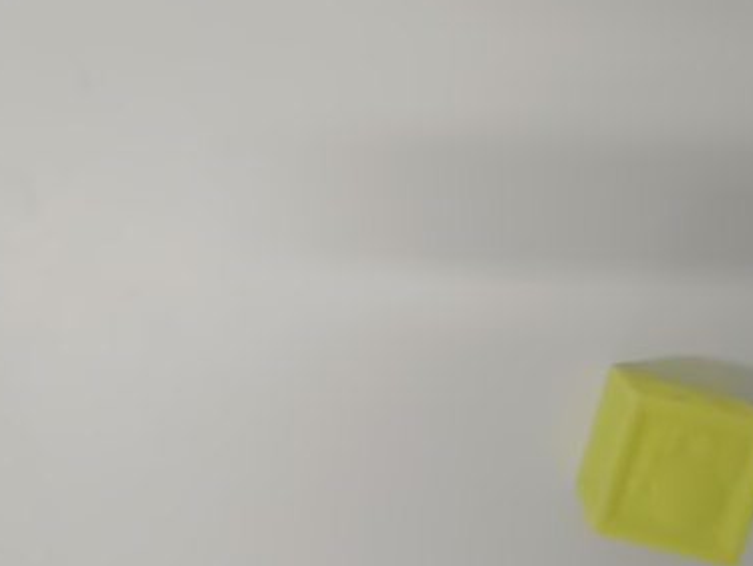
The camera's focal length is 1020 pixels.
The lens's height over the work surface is 16 in.
